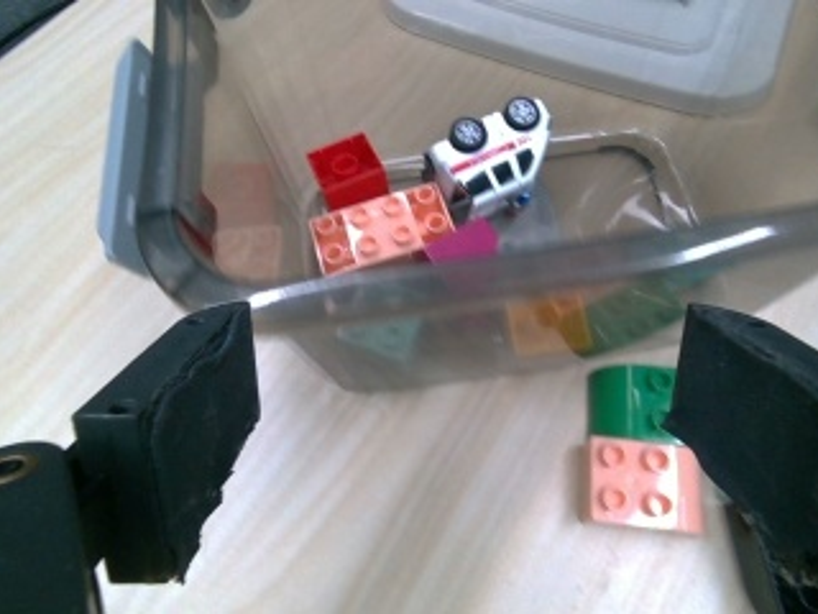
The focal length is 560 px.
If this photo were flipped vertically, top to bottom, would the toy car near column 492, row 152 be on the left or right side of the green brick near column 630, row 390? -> left
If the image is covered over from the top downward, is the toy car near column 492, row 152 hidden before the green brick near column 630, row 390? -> yes
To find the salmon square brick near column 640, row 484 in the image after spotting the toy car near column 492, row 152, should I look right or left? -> right
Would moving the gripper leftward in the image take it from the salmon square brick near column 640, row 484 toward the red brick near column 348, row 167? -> yes
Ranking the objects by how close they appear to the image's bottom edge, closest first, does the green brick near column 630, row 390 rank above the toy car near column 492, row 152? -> yes
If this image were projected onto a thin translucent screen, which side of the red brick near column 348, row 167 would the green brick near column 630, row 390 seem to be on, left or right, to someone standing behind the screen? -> left
